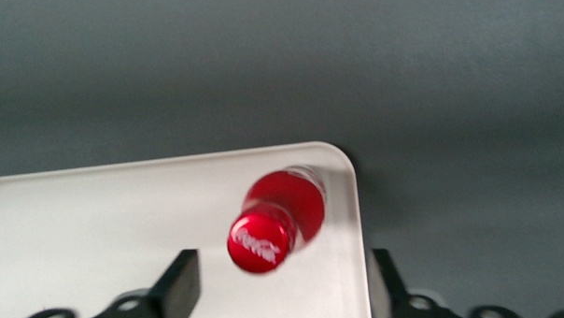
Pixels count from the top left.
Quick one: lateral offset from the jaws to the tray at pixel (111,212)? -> It's 0.17 m left.
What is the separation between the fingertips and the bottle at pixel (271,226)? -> That's about 0.02 m.
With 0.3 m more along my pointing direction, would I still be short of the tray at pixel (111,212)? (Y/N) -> N
